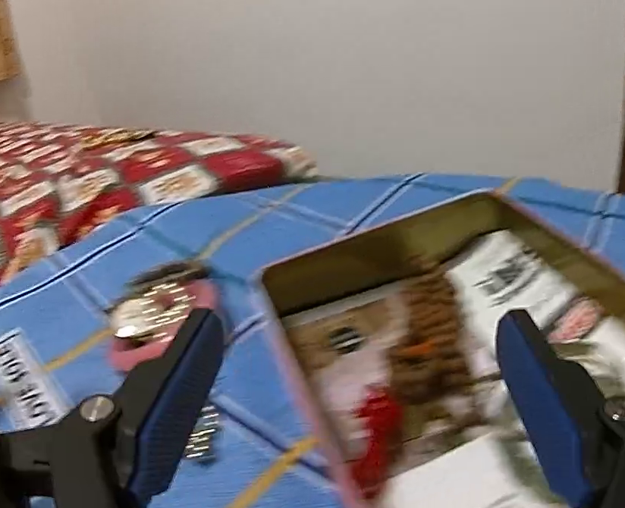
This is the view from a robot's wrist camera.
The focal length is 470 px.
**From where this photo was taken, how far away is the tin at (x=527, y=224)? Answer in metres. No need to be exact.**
The tin at (x=527, y=224) sits about 0.23 metres away.

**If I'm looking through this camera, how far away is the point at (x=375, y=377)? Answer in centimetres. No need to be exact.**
About 22 centimetres from the camera.

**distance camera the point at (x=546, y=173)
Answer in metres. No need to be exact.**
Depth: 1.19 metres.

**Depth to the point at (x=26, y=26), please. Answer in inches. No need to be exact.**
I'd say 69 inches.

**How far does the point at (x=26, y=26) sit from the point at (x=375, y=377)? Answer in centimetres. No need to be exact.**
Approximately 241 centimetres.

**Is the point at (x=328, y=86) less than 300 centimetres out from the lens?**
yes

